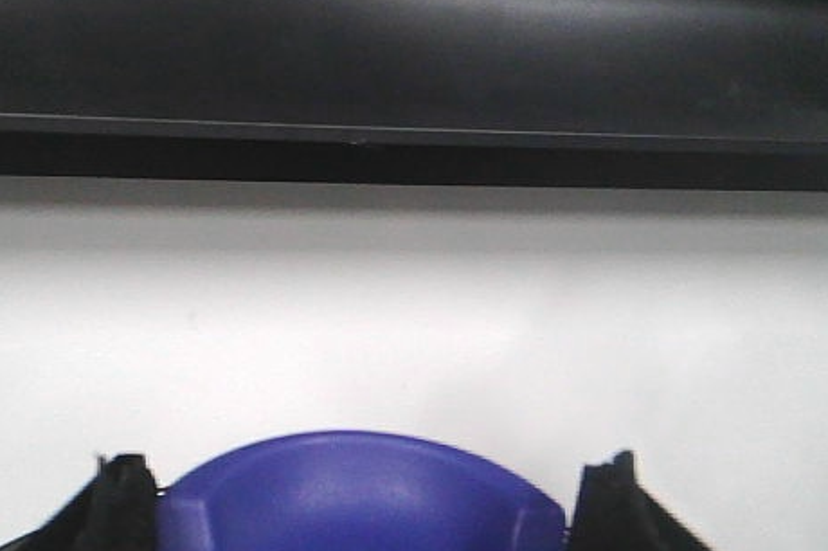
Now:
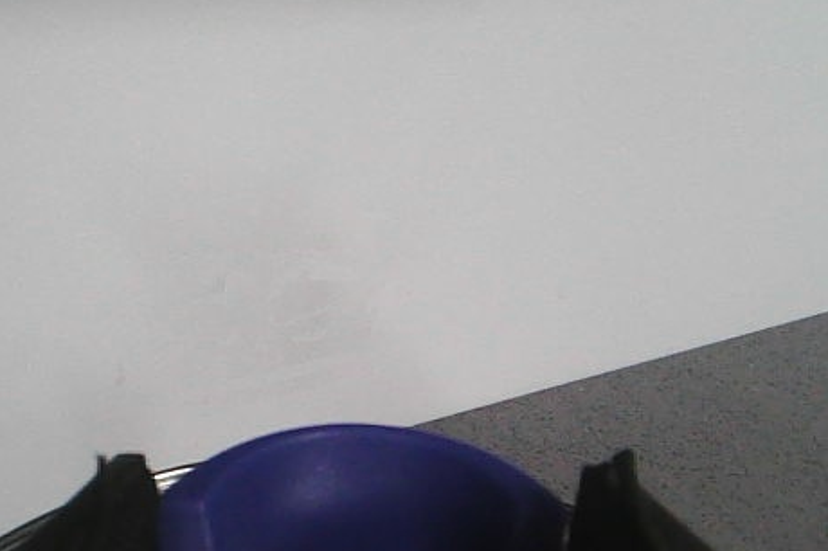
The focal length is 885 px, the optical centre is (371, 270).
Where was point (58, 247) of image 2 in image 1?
hidden
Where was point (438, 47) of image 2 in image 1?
[803, 353]
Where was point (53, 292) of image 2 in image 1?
hidden
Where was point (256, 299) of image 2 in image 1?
hidden
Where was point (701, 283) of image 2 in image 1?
out of view
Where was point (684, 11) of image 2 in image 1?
out of view
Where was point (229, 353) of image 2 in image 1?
out of view
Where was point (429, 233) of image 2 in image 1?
[778, 503]
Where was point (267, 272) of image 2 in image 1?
hidden
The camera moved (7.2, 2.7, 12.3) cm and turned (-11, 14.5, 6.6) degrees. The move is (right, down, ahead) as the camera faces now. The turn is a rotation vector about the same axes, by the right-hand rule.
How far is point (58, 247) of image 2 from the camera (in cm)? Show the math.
In image 1: hidden, so can't triangulate
Depth ≈ 35.3 cm
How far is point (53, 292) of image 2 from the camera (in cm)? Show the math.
In image 1: hidden, so can't triangulate
Depth ≈ 36.0 cm
